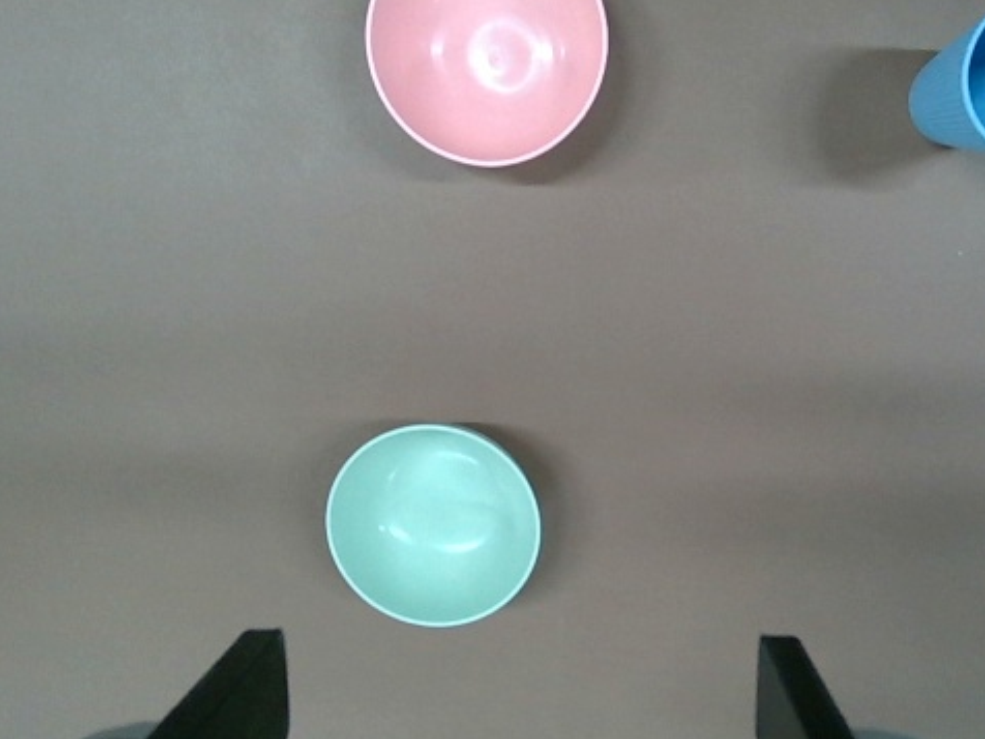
### Should the green bowl near (433,518) go left or right, in this view, to end up in line with the gripper?
right

### What direction should the gripper shift laterally to get farther from the pink bowl near (487,36)?
right

### Which vertical direction in the image is the green bowl near (433,518) from the pink bowl near (487,36)? Answer up or down.
down

